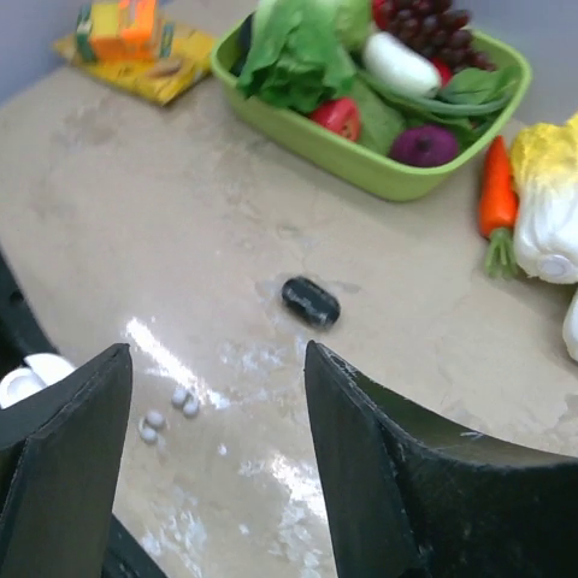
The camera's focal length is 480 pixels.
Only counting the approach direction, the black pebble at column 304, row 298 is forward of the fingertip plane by 231 mm.
